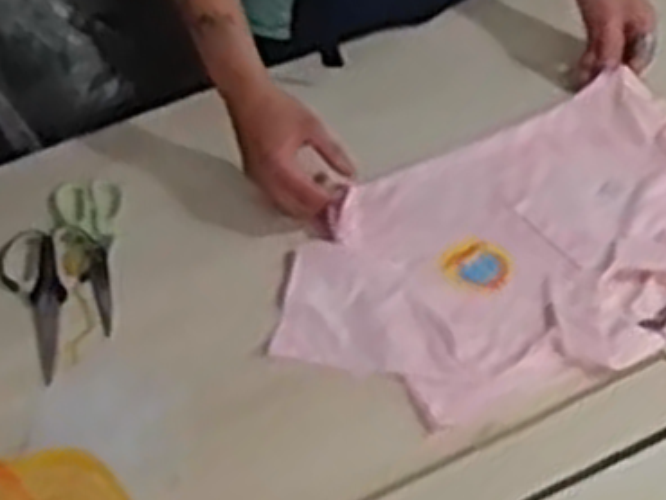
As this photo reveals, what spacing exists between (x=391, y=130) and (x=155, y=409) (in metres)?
0.445

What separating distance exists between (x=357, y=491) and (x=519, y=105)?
54.0 cm

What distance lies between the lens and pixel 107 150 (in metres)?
1.435

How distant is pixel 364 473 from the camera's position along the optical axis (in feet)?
3.804

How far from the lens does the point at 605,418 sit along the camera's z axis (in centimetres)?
121.1

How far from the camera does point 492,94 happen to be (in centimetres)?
152.6

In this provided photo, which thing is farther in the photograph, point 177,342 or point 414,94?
point 414,94

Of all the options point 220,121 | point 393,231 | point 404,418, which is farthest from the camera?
point 220,121

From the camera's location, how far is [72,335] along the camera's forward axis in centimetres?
126.8

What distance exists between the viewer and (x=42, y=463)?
1.088m

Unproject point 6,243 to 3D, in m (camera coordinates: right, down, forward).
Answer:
(-0.306, -0.007, 1.325)

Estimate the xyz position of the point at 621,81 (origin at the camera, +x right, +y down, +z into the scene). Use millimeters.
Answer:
(292, -169, 1499)

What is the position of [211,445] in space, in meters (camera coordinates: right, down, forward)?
(-0.101, 0.163, 1.180)

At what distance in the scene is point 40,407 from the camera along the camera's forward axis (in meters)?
1.218

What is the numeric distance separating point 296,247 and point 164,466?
0.269 m

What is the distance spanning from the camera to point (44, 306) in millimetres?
1284

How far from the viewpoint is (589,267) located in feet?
4.321

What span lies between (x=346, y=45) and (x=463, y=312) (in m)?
0.394

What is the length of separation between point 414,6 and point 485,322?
1.444 ft

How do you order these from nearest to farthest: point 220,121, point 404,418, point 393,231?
point 404,418 < point 393,231 < point 220,121

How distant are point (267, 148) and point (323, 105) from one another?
0.172 metres

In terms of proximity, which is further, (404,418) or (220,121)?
(220,121)

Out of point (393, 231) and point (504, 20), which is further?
point (504, 20)
